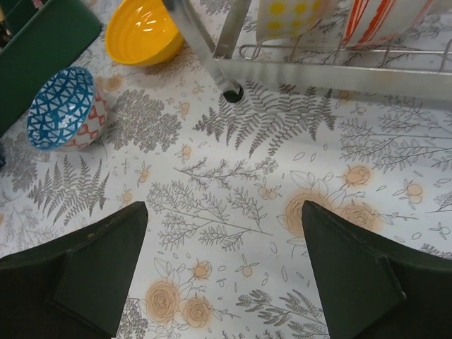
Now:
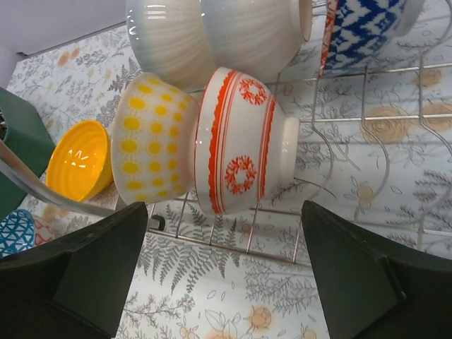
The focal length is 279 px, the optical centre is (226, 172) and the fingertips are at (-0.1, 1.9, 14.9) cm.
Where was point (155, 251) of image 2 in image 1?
[230, 119]
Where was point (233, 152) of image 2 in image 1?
out of view
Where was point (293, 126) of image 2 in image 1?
out of view
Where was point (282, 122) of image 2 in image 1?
out of view
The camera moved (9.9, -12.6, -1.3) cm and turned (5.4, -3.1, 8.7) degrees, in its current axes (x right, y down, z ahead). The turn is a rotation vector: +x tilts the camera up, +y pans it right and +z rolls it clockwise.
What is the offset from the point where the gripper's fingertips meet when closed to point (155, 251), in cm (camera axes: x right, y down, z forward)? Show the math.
In image 1: (230, 119)
Lens distortion: small
Corrected for the turn = (230, 119) rotated by (-5.4, 3.1, -8.7) degrees = (239, 145)
Shift in y = 145 - 251 = -106 px
Pixels from centre = 145 - 172 = -27 px
Depth = (focal length * move down - pixels from centre * move ahead) / shift = (279 * (-12.6) - (-27) * (-1.3)) / (-106) = (-3515.4 - 35.1) / (-106) = -3550.5 / (-106) = 33.5 cm
Right of the camera = (x - centre x) * depth / focal length = (155 - 226) * 33.5 / 279 = -8.5 cm
Down from the camera = (y - centre y) * depth / focal length = (251 - 172) * 33.5 / 279 = 9.5 cm
From the fingertips = (right, down, depth) - fingertips = (-8.5, 9.5, 33.5) - (-0.1, 1.9, 14.9) = (-8.4, 7.6, 18.6) cm
Between the fingers? no
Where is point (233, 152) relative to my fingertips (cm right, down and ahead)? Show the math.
In image 1: out of view, so can't triangulate
Estimated depth ~ 16.7 cm
Right of the camera = (x - centre x) * depth / focal length = (233 - 226) * 16.7 / 279 = 0.4 cm
Down from the camera = (y - centre y) * depth / focal length = (152 - 172) * 16.7 / 279 = -1.2 cm
From the fingertips = (right, down, depth) - fingertips = (0.4, -1.2, 16.7) - (-0.1, 1.9, 14.9) = (0.5, -3.1, 1.8) cm
Between the fingers? no
